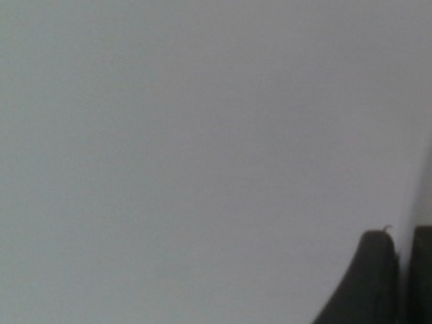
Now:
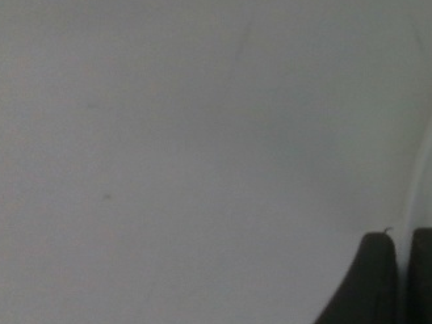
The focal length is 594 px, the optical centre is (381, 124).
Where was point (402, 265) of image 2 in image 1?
on the gripper
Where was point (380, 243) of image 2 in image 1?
on the gripper
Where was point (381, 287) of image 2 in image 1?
on the gripper
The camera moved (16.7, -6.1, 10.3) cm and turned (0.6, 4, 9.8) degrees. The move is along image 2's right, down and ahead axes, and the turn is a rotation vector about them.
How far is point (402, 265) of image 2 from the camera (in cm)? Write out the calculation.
Same point in image 1: it moves with the camera, so can't triangulate
Depth ≈ 12.9 cm
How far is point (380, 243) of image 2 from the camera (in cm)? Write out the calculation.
Same point in image 1: it moves with the camera, so can't triangulate
Depth ≈ 11.0 cm
